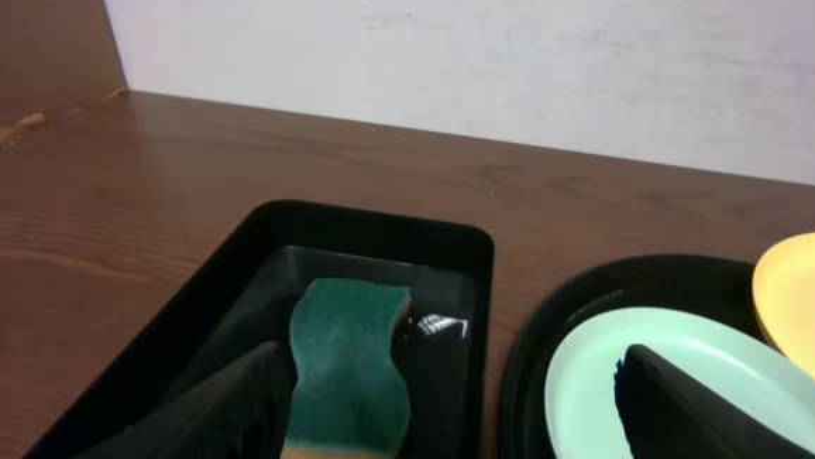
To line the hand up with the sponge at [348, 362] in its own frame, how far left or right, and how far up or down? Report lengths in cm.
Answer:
Left 5.9 cm, down 11.8 cm.
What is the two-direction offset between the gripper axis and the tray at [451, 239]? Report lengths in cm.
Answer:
Left 0.2 cm, down 11.1 cm.
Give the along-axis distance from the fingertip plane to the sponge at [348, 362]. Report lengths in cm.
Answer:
11.9 cm.
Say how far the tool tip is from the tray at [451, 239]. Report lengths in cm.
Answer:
26.8 cm.
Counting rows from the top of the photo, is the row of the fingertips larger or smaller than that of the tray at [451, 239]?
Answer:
Larger.
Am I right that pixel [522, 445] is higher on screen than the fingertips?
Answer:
No.
